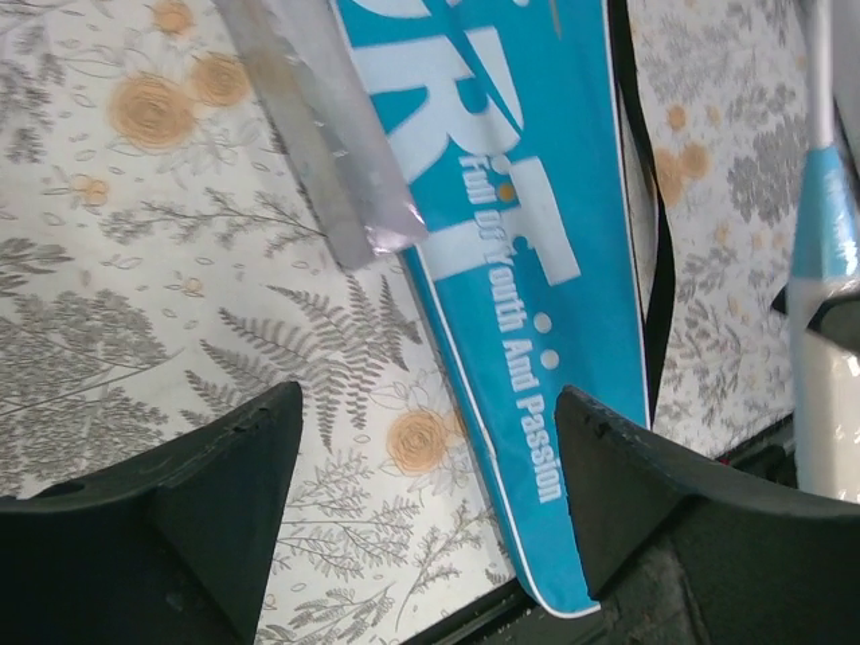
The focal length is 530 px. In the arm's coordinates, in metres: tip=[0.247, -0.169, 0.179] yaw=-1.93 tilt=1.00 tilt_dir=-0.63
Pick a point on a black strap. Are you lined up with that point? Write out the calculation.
Black strap: at (659, 319)
Spot straight below the gripper: (311, 381)
Error right in the image ≈ 0.269 m
Error up in the image ≈ 0.050 m
Image right, in the arm's axes = (cos(yaw), sin(yaw)) = (cos(-1.93), sin(-1.93)) = (-0.352, -0.936)
Image up, in the arm's axes = (-sin(yaw), cos(yaw)) = (0.936, -0.352)
Move = error right × image right + error up × image up = 0.269 × (-0.352, -0.936) + 0.050 × (0.936, -0.352) = (-0.048, -0.269) m
Goal = tip + move = (0.247, -0.169) + (-0.048, -0.269) = (0.199, -0.438) m
Distance to move = √((-0.048)² + (-0.269)²) = 0.273 m
Lined up (within 0.02 m)? 0.273 ≥ 0.02, so no
